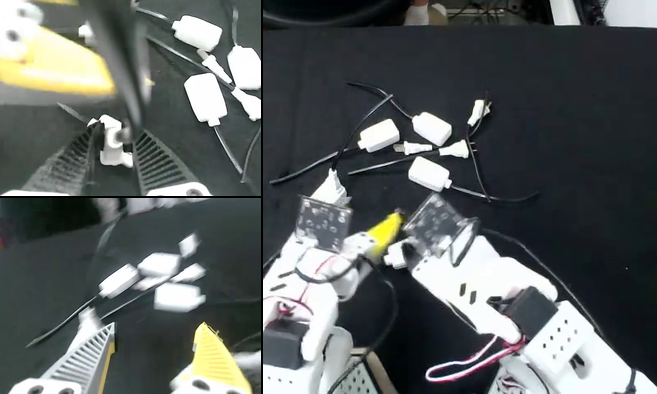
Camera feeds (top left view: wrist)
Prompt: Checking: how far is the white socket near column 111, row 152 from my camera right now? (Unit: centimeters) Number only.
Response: 12.6

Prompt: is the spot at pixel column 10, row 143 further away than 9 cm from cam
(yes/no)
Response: yes

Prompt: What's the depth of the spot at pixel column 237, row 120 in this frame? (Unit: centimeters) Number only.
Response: 24.4

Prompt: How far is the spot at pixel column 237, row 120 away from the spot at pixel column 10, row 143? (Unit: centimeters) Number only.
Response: 24.2

